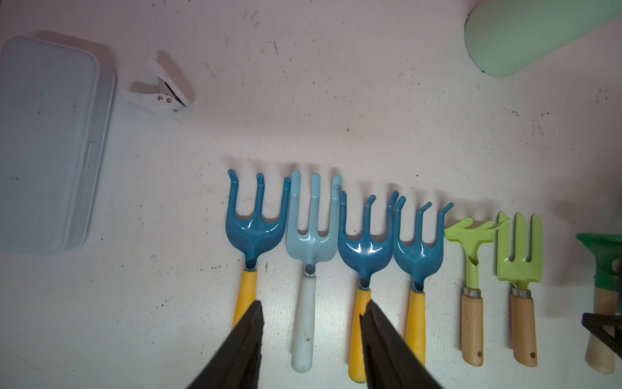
Could you work out how far sideways the hand must move to line up with the white clip? I need it in m. No need to be exact.
0.16 left
Seen from my wrist camera, is the white clip above or below my line, and how far? I need it in m. No need to be exact.
0.06 up
how far in front of the tool tip is the white clip, along the approach
I need it in m. No need to be exact. Digits only.
0.20
